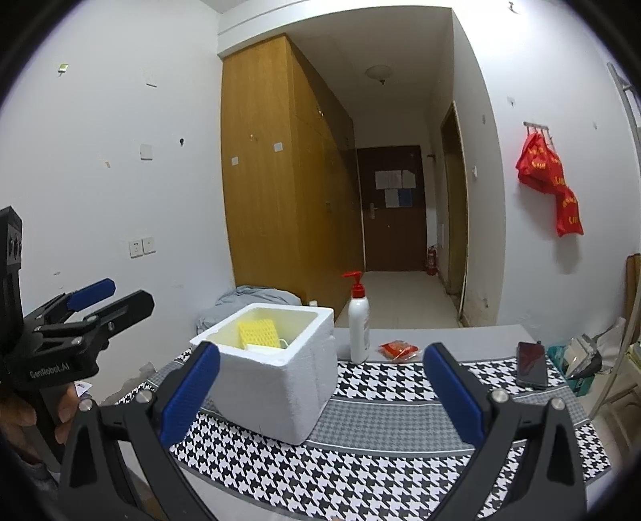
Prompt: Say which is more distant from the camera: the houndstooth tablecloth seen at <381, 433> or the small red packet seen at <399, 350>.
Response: the small red packet

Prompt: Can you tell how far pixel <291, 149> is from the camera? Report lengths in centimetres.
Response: 141 centimetres

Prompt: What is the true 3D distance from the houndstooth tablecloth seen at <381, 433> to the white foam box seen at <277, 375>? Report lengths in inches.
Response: 8 inches

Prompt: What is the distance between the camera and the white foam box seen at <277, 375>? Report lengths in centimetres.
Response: 26 centimetres

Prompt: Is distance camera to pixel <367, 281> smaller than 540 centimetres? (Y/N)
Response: Y

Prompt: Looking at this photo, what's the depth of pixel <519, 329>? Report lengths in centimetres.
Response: 50 centimetres

